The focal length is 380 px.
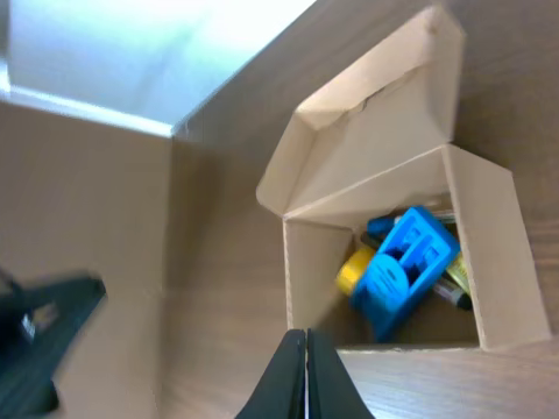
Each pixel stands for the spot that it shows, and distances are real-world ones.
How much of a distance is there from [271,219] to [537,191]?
38.0cm

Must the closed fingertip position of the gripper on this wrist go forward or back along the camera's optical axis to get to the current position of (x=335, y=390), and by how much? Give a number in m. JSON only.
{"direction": "back", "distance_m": 0.032}

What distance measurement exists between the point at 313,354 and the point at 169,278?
2.986ft

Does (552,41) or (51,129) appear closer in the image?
(552,41)

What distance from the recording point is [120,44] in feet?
2.30

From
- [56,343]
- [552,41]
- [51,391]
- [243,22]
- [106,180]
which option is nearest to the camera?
[56,343]

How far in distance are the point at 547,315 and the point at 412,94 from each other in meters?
0.21

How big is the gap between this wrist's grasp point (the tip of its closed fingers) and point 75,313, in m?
0.16

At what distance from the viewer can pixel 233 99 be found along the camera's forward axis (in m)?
0.76

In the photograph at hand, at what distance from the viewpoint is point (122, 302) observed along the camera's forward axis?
3.027 feet

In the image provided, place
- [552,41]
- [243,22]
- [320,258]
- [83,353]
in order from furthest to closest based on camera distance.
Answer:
[83,353] > [243,22] > [320,258] > [552,41]

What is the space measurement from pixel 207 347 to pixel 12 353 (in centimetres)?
55.6

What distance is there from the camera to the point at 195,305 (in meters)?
0.79

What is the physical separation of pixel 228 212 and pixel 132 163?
406 millimetres

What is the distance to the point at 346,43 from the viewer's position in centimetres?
50.0

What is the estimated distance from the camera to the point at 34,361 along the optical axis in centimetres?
19.9

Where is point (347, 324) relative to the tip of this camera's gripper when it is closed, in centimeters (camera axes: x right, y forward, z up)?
(6.6, 30.2, -8.7)

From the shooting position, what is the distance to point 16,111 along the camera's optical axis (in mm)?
881

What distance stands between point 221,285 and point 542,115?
1.860ft

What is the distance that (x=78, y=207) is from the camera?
91.1cm

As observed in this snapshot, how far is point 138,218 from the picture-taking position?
3.196ft

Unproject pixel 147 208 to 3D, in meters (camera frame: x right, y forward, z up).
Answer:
(-0.334, 0.990, 0.002)

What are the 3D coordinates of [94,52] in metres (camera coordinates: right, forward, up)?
(-0.344, 0.728, 0.293)

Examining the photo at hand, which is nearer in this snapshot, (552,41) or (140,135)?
(552,41)

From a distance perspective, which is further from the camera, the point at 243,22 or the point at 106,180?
the point at 106,180

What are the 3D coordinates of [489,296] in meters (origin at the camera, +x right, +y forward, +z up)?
(0.131, 0.225, -0.054)

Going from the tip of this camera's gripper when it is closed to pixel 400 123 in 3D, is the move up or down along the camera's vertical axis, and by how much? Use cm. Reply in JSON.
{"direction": "up", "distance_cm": 10.7}
